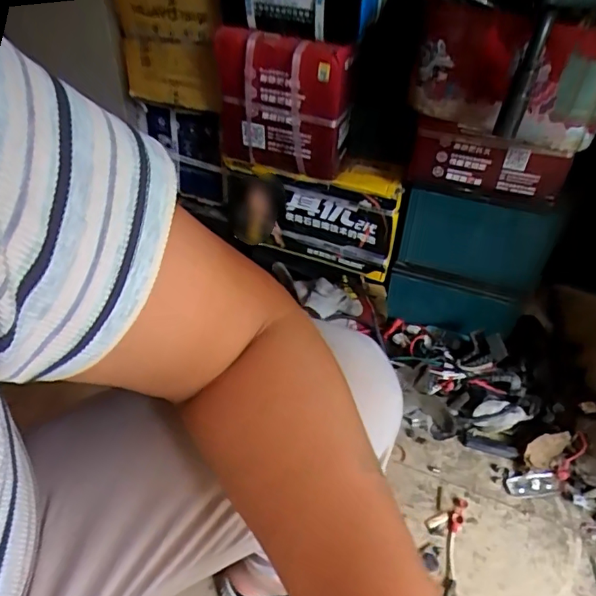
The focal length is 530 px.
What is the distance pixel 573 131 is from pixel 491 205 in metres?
0.197

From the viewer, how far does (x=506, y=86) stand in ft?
2.109

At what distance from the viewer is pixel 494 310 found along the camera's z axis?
0.875 metres

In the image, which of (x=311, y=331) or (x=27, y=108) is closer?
(x=27, y=108)

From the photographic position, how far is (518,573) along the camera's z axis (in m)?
0.702

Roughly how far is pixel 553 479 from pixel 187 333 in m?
0.733

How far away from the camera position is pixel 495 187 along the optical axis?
0.737m

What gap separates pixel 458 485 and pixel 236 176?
61.6 centimetres

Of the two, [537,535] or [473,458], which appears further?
[473,458]

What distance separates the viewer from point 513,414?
84.2 centimetres

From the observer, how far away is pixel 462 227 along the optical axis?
0.895 metres

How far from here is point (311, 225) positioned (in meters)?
0.928

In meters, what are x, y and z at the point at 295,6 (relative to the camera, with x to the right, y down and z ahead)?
(-0.004, -0.375, 0.676)

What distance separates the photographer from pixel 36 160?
0.561 ft

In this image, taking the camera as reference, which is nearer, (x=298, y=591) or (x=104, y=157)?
(x=104, y=157)

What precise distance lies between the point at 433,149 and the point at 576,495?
54.5 cm

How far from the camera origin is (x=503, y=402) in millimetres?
848

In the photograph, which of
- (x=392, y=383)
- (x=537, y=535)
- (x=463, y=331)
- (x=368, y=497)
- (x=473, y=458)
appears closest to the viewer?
(x=368, y=497)

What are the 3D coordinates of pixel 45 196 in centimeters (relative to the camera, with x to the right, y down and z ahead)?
(-8.4, -3.4, 17.4)

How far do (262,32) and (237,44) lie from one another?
0.053 m

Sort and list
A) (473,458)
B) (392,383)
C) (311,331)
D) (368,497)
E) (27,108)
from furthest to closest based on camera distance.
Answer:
(473,458)
(392,383)
(311,331)
(368,497)
(27,108)

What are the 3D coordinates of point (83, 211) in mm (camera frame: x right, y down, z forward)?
(-76, -31, 188)

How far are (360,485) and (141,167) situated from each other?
6.66 inches
